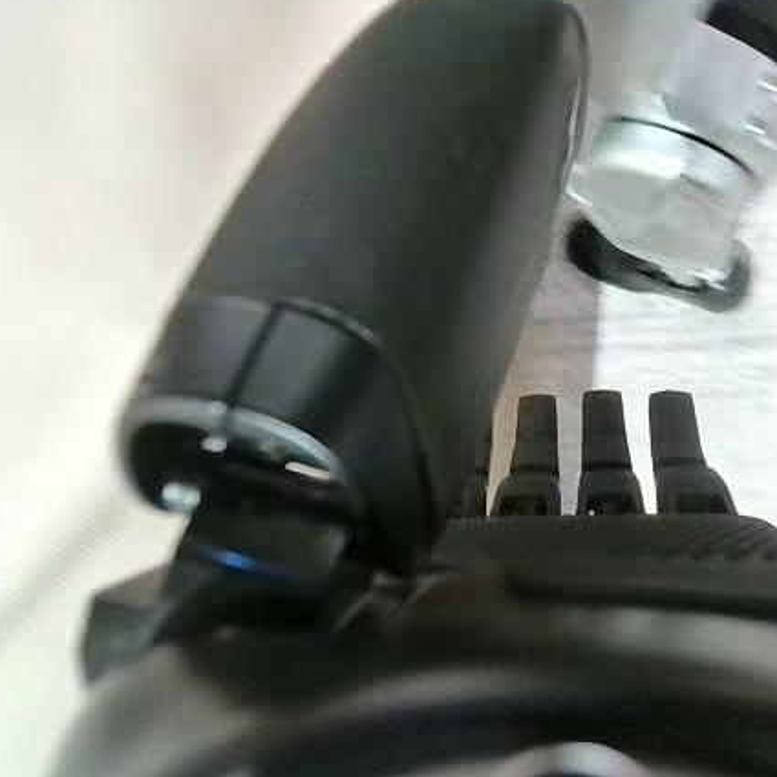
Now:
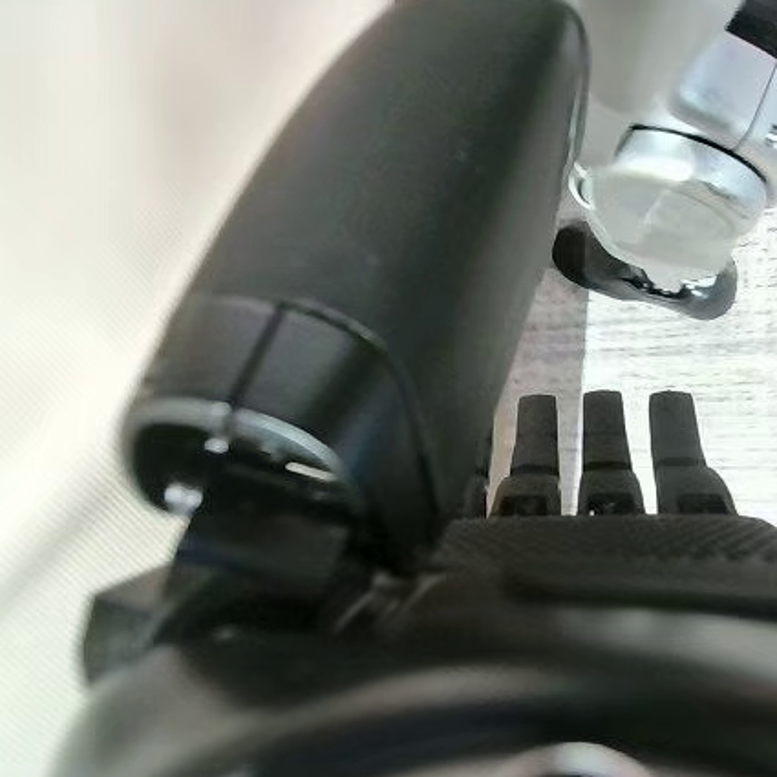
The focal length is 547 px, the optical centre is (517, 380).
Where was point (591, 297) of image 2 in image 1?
[606, 290]
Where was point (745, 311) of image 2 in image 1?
[760, 305]
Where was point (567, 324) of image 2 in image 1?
[581, 318]
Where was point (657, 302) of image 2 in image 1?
[672, 295]
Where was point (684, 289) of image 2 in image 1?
[701, 282]
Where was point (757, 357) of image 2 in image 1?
[772, 353]
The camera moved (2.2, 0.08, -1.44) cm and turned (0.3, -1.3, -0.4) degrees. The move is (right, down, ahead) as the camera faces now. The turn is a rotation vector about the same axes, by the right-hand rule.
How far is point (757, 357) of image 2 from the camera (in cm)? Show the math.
Same point in image 1: (772, 353)
Lens distortion: small
Corrected for the turn = (772, 353) rotated by (-0.3, 1.3, 0.4) degrees = (787, 357)
Disparity in x = 787 - 757 = 30 px
Pixels from centre = 787 - 517 = 270 px
Depth = (focal length * move right - pixels from centre * move ahead) / disparity = (547 * 2.2 - 270 * (-1.44)) / 30 = (1203.4 - (-388.8)) / 30 = 1592.2 / 30 = 53.1 cm
